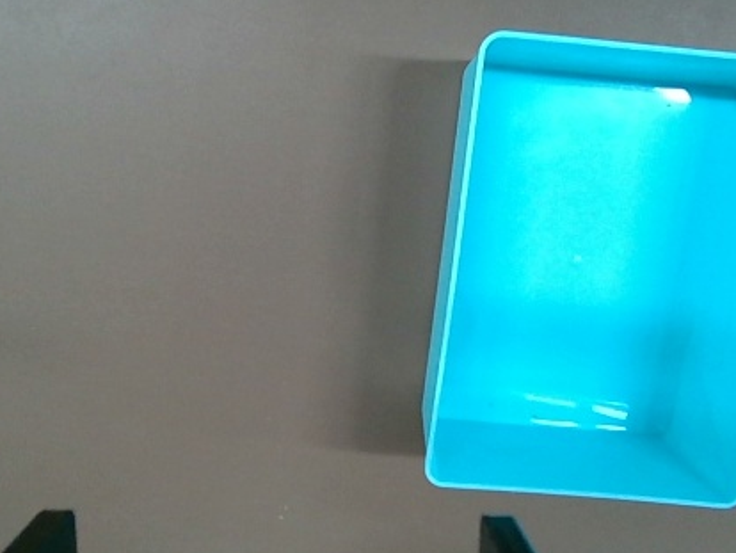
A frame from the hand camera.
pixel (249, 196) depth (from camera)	55.4 centimetres.
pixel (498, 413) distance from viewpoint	60.6 centimetres.
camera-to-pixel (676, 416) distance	59.7 centimetres.
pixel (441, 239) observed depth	57.1 centimetres.
